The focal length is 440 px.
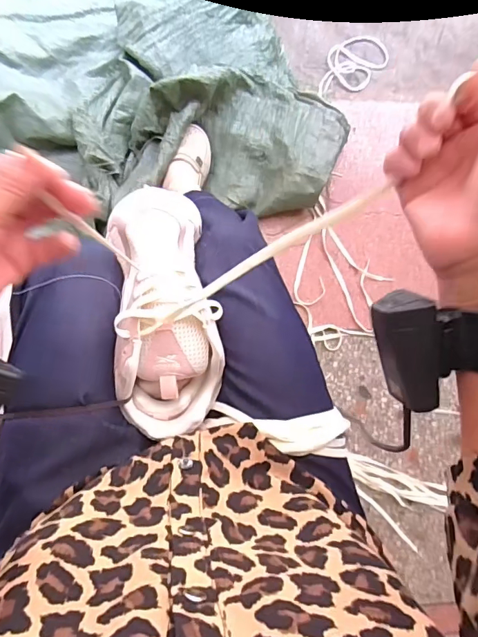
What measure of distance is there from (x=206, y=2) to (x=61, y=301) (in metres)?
0.789

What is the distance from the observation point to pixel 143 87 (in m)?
0.848

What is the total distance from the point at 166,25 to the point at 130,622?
96.9 cm

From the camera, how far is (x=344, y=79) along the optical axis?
1.000 metres

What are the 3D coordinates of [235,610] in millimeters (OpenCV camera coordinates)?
(-2, 138, 210)

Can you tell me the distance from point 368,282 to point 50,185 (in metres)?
0.755

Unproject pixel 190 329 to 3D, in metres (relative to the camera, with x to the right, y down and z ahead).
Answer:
(-0.047, 0.010, 0.428)

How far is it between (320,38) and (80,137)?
59.0 cm

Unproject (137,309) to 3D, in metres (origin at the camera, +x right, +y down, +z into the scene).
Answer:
(-0.095, -0.009, 0.417)

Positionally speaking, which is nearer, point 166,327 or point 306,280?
point 166,327

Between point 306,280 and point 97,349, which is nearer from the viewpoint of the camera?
point 97,349

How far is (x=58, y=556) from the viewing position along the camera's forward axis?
25.4cm

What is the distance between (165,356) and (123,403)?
0.063 m

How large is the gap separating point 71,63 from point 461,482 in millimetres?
1001

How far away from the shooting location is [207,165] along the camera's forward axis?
0.883m

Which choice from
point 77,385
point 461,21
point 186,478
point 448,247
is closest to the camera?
point 448,247

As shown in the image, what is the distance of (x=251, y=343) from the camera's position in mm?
449

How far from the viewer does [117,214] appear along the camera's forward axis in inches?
17.79

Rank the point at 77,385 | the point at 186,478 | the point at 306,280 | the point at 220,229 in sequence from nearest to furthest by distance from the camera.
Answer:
the point at 186,478 → the point at 77,385 → the point at 220,229 → the point at 306,280

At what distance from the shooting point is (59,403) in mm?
412

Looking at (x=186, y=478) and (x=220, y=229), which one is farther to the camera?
(x=220, y=229)

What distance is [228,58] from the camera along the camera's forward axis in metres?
0.908

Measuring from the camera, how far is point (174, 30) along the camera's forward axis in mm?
866
